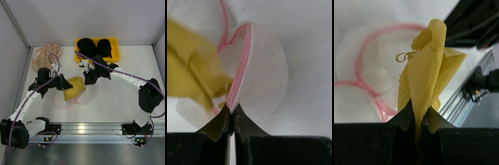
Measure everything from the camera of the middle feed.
The distance between the lens and pixel x=183, y=14 is 0.28m.
The distance between the lens and pixel x=326, y=21 is 0.24m.
The distance between the lens and pixel x=264, y=7 is 0.25m.
The distance between the lens and the laundry bag @ x=267, y=69 is 0.26m.
